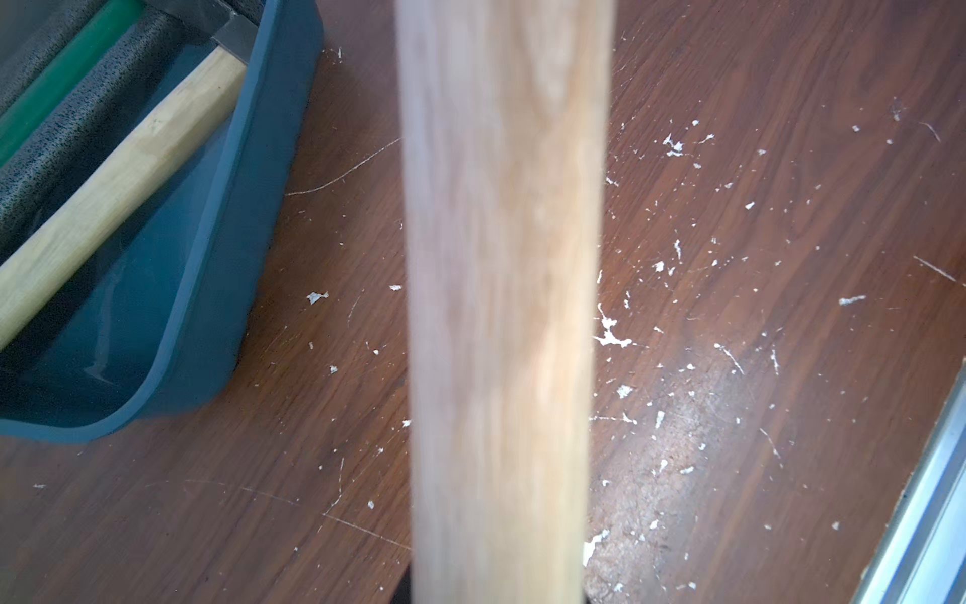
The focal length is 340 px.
In camera terms, does the TCP go up or down to point at the handle at x=169, y=135? Reply in plain English.
Answer:
The gripper, to aim squarely at the handle at x=169, y=135, must move in the image up.
Based on this wrist cam shot, is the handle at x=169, y=135 left of where the TCP is now? True or false?
Answer:
True.
how much further does the gripper need to advance to be level with the handle at x=169, y=135
Reply in plain English.
Answer:
Along the tool axis, the handle at x=169, y=135 sits beyond the tool tip by 7.7 inches.
